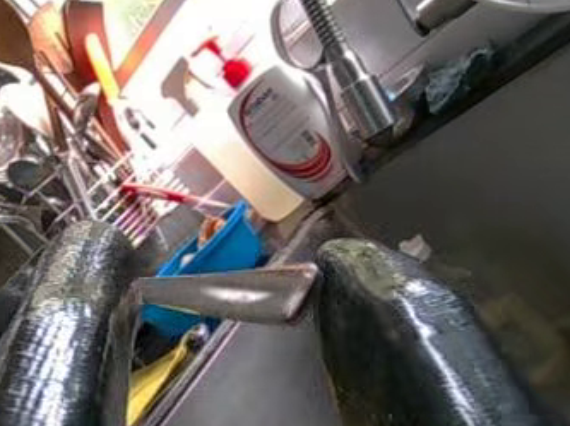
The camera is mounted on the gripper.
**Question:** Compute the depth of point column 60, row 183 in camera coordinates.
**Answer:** Around 75.2 centimetres.

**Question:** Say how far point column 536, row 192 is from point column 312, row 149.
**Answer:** Around 20.2 centimetres.

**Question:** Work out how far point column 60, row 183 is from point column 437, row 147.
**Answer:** Around 41.7 centimetres.

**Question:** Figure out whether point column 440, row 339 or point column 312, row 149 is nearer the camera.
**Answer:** Point column 440, row 339.

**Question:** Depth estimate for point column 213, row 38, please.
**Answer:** Around 67.5 centimetres.

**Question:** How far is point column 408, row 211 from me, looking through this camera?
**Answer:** Around 64.8 centimetres.

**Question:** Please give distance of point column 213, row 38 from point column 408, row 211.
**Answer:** Around 25.5 centimetres.

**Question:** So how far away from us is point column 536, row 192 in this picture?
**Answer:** Around 58.2 centimetres.

